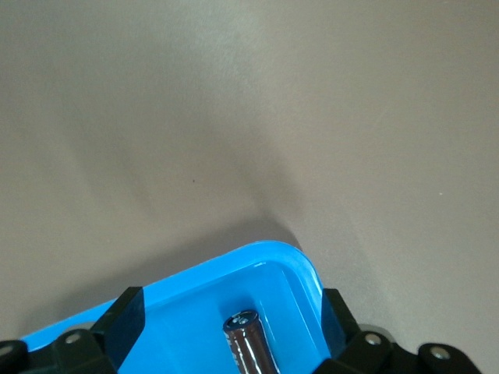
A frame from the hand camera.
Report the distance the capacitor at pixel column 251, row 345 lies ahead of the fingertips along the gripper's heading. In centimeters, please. 5.1 cm
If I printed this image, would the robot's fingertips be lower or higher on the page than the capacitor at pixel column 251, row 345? higher
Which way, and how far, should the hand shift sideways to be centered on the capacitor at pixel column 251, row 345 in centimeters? right: 1.0 cm
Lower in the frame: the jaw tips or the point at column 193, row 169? the jaw tips
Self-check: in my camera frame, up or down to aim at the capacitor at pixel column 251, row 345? down
